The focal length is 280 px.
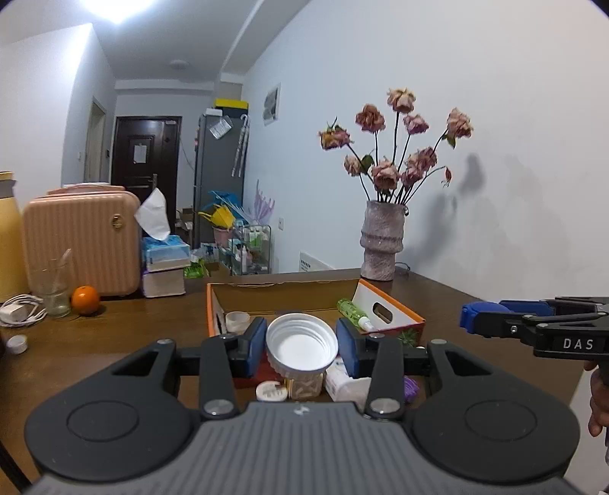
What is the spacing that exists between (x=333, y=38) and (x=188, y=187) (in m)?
3.689

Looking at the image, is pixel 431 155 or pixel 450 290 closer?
pixel 431 155

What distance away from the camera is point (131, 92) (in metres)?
3.505

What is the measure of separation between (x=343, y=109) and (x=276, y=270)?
132.7 centimetres

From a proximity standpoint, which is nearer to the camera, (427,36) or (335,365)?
(335,365)

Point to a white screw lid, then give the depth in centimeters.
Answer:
(302, 342), 14.7 centimeters

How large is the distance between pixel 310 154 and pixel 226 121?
170.4 centimetres

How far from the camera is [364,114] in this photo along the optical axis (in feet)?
2.043

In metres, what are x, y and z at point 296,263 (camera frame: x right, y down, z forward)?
(-0.045, 0.063, 1.922)

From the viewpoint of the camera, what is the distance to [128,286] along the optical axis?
542 millimetres

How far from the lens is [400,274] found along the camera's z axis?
0.937 metres

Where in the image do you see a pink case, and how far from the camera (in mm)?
(82,240), 467 mm

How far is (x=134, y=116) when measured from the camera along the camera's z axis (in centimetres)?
369.5

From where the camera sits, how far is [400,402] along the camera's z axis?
61 millimetres

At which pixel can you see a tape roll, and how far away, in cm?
(237, 319), 50.2 cm

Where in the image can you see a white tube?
[345, 382]

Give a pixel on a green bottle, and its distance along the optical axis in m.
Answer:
[352,310], 0.551 m

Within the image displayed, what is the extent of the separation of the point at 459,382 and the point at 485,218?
2.704 ft

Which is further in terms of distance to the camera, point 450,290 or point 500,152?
point 450,290

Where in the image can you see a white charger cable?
(19, 310)

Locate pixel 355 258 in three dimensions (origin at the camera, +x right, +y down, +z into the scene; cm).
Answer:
(24.8, 2.1, 133.9)

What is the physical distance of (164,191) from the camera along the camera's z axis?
4.242 m

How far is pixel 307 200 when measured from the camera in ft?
5.772
